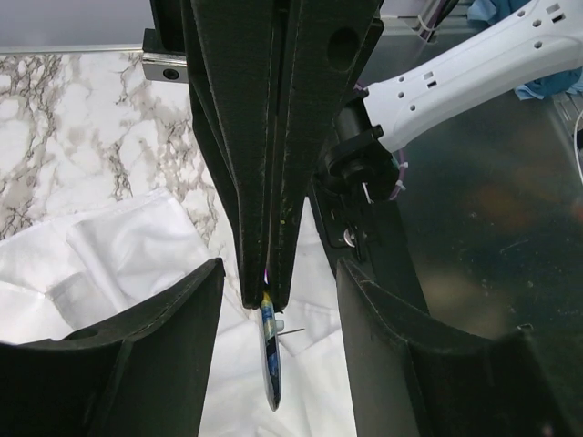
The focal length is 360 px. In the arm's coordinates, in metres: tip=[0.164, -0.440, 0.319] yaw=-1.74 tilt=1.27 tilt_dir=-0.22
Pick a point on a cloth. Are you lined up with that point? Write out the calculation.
Cloth: pixel (64, 252)
Going straight down, the gripper lands at: (278, 267)
Gap right in the picture ≈ -0.215 m
Gap up in the picture ≈ 0.084 m
Picture right, in the arm's axes = (cos(yaw), sin(yaw)) = (cos(-1.74), sin(-1.74)) = (-0.168, -0.986)
Picture up, in the arm's axes = (-sin(yaw), cos(yaw)) = (0.986, -0.168)
Move = gap right · picture right + gap up · picture up = -0.215 · (-0.168, -0.986) + 0.084 · (0.986, -0.168) = (0.119, 0.198) m
Goal = tip + move = (0.164, -0.440) + (0.119, 0.198) = (0.283, -0.242) m
Length of the move = √(0.119² + 0.198²) = 0.231 m
Lined up (within 0.02 m)? 0.231 ≥ 0.02, so no
